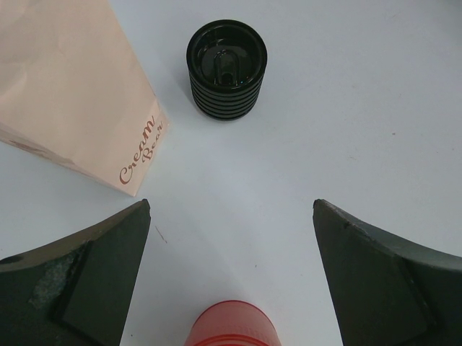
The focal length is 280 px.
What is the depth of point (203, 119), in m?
0.389
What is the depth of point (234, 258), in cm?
34.6
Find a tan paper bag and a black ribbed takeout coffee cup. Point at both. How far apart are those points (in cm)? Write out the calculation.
Tan paper bag: pixel (79, 106), depth ~ 20.8 cm
Black ribbed takeout coffee cup: pixel (227, 55), depth ~ 33.0 cm
Offset in the image plane ~ 13.9 cm
Depth offset = 33.0 - 20.8 = 12.2 cm
Distance = sqrt(offset in the image plane**2 + depth offset**2) = sqrt(13.9**2 + 12.2**2) = 18.5 cm
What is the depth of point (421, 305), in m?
0.065
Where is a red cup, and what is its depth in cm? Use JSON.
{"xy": [232, 322], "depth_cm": 23.6}
